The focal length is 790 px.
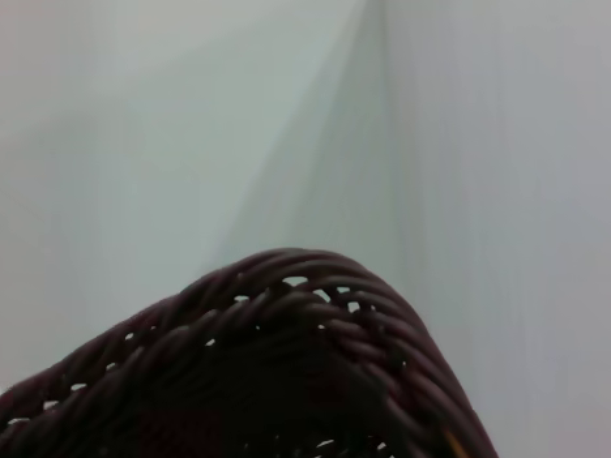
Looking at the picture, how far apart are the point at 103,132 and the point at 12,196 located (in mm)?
174

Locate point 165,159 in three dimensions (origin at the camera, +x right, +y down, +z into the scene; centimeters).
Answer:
(-23.2, -11.5, 130.9)

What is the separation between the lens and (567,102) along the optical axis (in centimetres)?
88.1

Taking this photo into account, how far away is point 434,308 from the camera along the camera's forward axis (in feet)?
4.125

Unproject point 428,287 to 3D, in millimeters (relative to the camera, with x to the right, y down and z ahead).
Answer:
(199, 95, 1273)

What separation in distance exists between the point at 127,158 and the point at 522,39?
656 millimetres

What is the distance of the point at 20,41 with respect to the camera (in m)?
1.302

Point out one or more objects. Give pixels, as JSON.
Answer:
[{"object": "brown basket", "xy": [281, 405]}]

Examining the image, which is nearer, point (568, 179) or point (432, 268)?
point (568, 179)

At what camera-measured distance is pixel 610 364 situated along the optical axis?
0.808 metres

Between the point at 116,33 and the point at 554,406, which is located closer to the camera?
the point at 554,406

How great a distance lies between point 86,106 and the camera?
1.302 meters

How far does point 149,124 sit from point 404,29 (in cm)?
46.8

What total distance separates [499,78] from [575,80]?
0.178 meters

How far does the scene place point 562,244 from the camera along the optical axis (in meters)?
0.895

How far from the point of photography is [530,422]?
964 millimetres

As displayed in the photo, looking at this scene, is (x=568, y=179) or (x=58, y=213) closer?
(x=568, y=179)

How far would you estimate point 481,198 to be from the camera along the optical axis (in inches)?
42.87
